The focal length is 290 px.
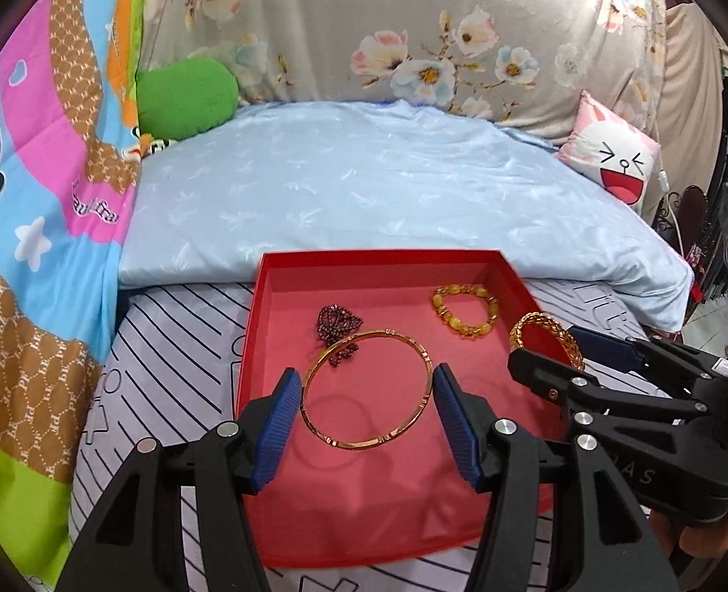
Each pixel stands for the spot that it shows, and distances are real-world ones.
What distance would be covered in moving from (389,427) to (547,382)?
0.405 feet

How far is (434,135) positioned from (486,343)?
638 millimetres

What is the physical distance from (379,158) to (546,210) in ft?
1.018

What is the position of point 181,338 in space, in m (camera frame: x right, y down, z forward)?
(-0.171, 0.040, 0.236)

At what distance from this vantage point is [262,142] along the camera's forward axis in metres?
0.526

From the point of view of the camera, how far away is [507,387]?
0.731 ft

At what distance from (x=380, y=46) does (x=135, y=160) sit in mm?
765

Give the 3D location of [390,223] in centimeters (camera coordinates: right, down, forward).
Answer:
(3.1, -8.3, 32.9)

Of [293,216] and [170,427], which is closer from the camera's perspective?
[170,427]

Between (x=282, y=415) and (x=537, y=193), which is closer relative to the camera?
(x=282, y=415)

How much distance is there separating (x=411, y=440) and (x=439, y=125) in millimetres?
856

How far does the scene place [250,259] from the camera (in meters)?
0.266

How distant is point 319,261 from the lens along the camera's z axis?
0.267 metres

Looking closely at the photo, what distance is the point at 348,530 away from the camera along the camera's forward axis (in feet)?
0.463

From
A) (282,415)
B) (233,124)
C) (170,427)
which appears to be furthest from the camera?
(233,124)

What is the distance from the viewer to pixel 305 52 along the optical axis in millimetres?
659

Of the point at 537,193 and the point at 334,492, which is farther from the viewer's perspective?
the point at 537,193

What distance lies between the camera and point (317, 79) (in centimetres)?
74.7

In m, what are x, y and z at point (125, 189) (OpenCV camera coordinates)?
(-0.368, -0.163, 0.319)

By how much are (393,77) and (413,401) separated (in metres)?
0.968

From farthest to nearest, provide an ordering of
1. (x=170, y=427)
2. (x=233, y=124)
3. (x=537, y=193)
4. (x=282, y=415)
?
(x=233, y=124) → (x=537, y=193) → (x=170, y=427) → (x=282, y=415)

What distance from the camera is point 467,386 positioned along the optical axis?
224 mm

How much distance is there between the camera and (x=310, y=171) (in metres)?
0.418
